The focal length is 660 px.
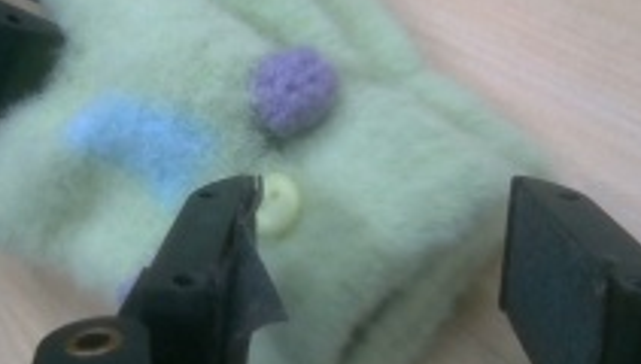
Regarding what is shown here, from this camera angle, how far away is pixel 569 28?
0.154 meters

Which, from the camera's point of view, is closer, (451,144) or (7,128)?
(451,144)

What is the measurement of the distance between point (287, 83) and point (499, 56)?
77 mm

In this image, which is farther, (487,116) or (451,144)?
(487,116)

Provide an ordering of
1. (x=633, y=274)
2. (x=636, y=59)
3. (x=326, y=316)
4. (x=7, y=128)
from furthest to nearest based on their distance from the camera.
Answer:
(x=636, y=59), (x=7, y=128), (x=326, y=316), (x=633, y=274)

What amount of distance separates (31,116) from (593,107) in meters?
0.113

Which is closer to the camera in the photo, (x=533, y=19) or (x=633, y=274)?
(x=633, y=274)

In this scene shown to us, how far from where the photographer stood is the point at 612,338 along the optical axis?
2.76 inches

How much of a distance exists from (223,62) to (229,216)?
1.19 inches

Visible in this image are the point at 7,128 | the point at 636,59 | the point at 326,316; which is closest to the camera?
the point at 326,316

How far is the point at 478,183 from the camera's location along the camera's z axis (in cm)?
9.4

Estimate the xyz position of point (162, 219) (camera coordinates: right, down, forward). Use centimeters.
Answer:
(-2.5, 0.6, 10.3)

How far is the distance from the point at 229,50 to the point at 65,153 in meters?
0.030

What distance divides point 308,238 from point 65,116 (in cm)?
4.7

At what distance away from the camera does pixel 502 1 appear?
0.164 meters

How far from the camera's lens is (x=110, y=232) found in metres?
0.103

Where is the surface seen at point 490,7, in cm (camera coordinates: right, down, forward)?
(4.2, -4.3, 16.4)

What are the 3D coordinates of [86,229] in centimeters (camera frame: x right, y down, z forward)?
(-3.8, 0.8, 10.6)

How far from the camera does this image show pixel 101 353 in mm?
62

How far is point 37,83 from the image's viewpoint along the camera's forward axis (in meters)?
0.122

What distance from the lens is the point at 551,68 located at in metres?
0.151

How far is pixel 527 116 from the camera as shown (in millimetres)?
147
